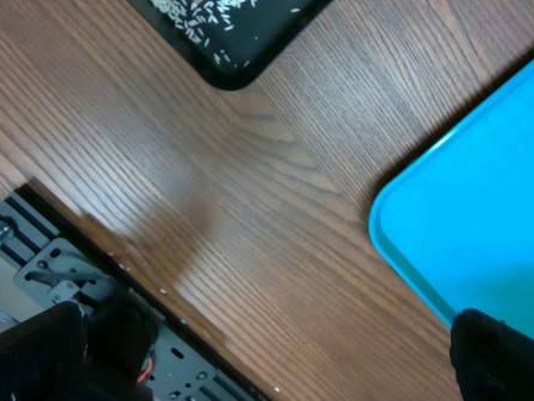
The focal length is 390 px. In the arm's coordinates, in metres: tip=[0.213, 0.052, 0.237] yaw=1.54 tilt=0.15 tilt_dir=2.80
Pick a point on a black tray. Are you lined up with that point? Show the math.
Black tray: pixel (267, 25)
Spot straight below the gripper: (257, 136)
Offset right in the picture: about 0.007 m
Offset up in the picture: about 0.088 m
Picture right, in the arm's axes = (cos(yaw), sin(yaw)) = (cos(1.54), sin(1.54)) = (0.031, 1.000)
Picture up, in the arm's axes = (-sin(yaw), cos(yaw)) = (-1.000, 0.031)
Move = offset right * picture right + offset up * picture up = 0.007 * (0.031, 1.000) + 0.088 * (-1.000, 0.031) = (-0.088, 0.010) m
New position = tip + move = (0.213, 0.052) + (-0.088, 0.010) = (0.125, 0.062) m
Length of the move = sqrt((-0.088)^2 + 0.010^2) = 0.089 m
Lined up (within 0.02 m)? 0.089 >= 0.02, so no
